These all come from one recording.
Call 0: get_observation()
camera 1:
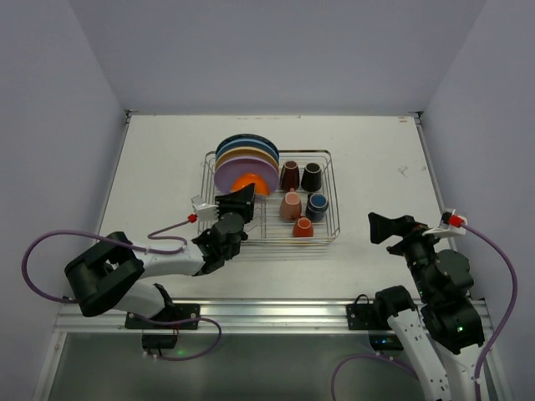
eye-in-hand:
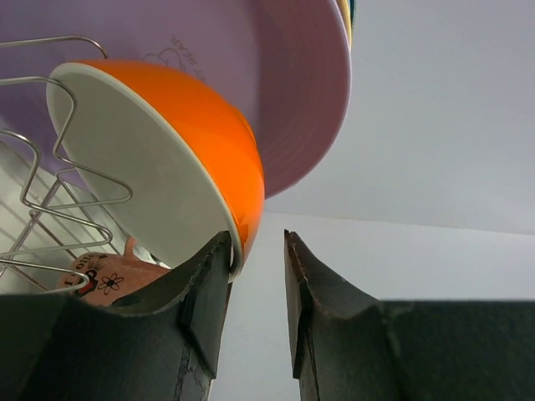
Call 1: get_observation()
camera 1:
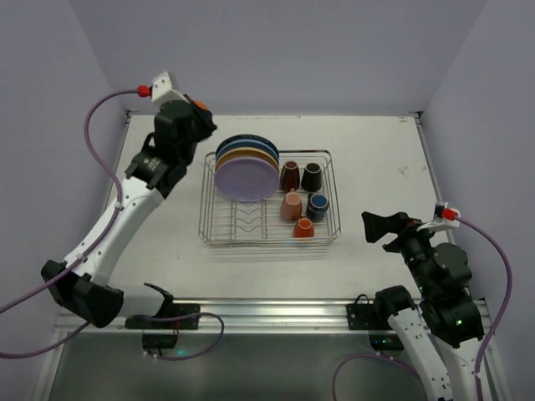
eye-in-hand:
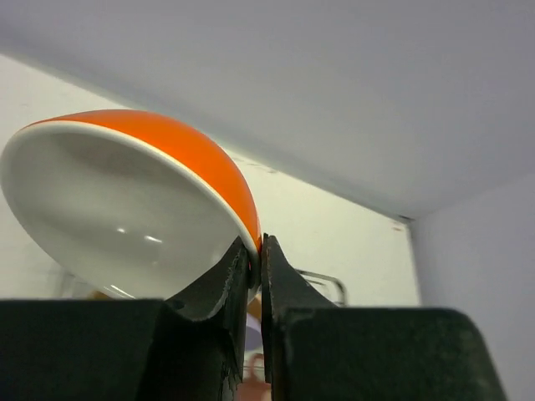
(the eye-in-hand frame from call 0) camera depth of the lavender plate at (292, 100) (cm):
18.4
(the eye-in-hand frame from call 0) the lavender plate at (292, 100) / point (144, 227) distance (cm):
11.0
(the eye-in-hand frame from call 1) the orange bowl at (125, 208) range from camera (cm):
17.3
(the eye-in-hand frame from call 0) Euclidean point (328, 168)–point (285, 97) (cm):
60.2
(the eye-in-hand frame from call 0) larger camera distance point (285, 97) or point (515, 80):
point (515, 80)
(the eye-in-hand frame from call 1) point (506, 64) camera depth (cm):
48.9
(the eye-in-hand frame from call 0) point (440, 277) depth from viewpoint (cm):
83.3
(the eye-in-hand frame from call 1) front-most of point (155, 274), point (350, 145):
point (155, 274)
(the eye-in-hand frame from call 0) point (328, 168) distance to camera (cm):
77.3
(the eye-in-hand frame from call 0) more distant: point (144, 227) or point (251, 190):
point (144, 227)
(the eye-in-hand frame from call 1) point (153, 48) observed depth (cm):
50.9
